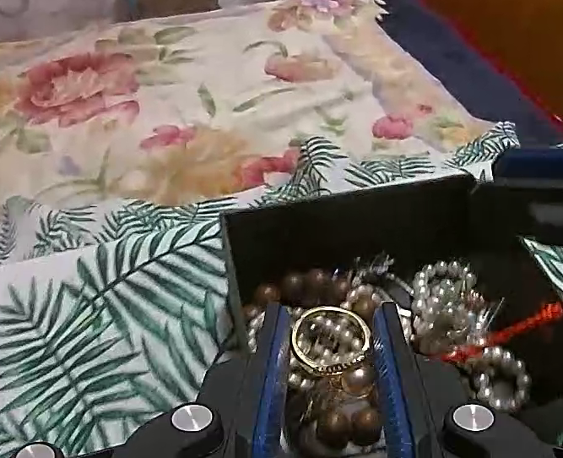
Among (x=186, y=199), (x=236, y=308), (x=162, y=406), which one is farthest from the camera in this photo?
(x=186, y=199)

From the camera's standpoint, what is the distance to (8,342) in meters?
0.239

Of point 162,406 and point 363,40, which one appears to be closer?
point 162,406

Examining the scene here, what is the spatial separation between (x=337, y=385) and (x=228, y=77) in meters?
0.912

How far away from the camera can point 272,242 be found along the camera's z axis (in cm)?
24.1

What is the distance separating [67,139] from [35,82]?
262 mm

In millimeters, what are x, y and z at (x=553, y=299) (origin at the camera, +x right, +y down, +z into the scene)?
(112, 31, 194)

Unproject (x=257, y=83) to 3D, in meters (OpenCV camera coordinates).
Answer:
(-0.049, -0.286, 0.997)

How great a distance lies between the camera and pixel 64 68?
40.61 inches

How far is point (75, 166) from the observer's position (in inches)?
31.32

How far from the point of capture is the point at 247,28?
1161 millimetres

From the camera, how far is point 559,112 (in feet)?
4.750

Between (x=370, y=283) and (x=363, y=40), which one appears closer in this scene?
(x=370, y=283)

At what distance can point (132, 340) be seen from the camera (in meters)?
0.245

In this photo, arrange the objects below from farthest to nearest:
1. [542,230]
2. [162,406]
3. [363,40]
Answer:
[363,40] > [162,406] > [542,230]

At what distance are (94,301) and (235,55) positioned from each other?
2.987 feet

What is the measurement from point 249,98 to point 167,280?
2.391 feet

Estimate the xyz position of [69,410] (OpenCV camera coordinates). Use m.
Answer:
(-0.099, 0.085, 0.218)

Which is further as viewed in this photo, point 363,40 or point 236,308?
point 363,40

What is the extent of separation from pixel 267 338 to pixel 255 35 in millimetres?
1132

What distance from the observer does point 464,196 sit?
0.251 meters

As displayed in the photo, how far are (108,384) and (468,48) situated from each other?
3.683ft

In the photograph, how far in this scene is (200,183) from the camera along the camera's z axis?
749 millimetres
